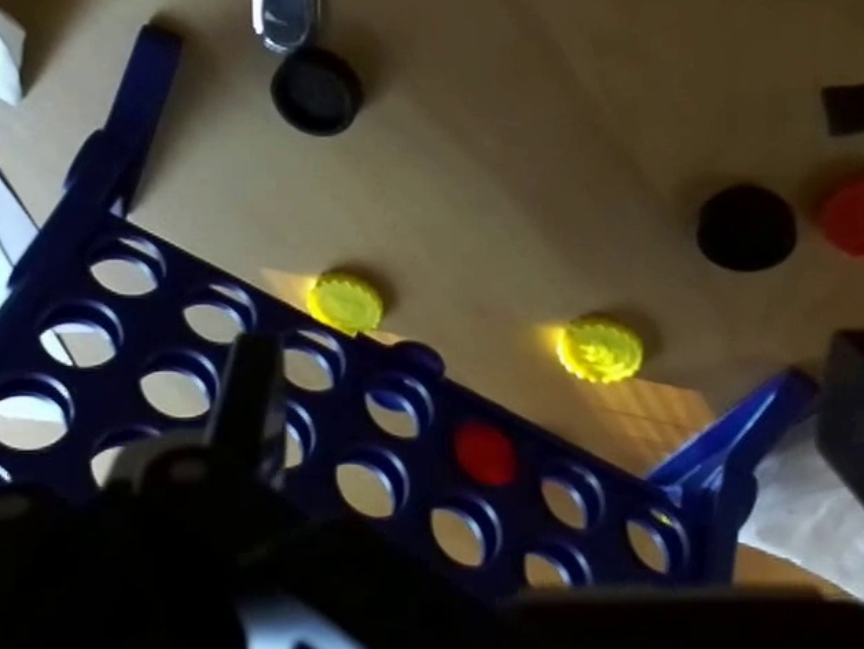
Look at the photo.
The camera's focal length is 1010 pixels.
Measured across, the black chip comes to 0.031 m.
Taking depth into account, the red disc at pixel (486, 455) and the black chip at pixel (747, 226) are 0.117 m apart.
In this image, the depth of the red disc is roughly 0.353 m.
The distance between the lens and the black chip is 0.329 m.
